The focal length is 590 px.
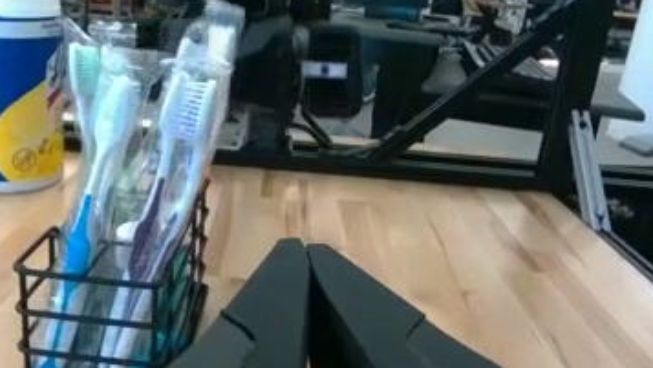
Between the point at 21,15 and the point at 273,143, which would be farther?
the point at 273,143

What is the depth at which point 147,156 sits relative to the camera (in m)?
0.30

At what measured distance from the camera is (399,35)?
127.7 cm

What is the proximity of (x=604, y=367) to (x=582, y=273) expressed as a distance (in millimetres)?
165

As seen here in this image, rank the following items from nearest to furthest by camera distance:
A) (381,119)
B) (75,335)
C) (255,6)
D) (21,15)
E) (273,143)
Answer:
1. (75,335)
2. (255,6)
3. (21,15)
4. (273,143)
5. (381,119)

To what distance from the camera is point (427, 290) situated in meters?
0.56

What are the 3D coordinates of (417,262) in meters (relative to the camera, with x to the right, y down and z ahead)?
(0.089, 0.079, 0.614)

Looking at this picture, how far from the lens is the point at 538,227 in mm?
747

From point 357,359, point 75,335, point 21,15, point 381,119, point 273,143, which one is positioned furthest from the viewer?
point 381,119

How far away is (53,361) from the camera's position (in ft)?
1.01

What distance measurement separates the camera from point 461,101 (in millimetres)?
818

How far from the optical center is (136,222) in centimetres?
30.9

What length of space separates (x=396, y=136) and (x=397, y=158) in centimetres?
5.0

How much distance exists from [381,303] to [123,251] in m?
0.25

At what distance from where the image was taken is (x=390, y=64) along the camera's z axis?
128.5 cm

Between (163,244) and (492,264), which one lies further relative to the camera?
(492,264)

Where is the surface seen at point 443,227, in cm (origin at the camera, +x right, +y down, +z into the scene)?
(13.2, 5.0, 71.0)

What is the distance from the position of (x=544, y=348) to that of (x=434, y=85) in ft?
2.74

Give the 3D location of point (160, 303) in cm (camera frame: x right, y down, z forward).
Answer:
(-9.1, 6.5, 31.6)

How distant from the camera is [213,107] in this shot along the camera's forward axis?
30.4 centimetres

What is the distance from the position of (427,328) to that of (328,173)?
2.502ft

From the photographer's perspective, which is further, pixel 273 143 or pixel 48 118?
pixel 273 143

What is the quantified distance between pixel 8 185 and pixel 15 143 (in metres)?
0.05
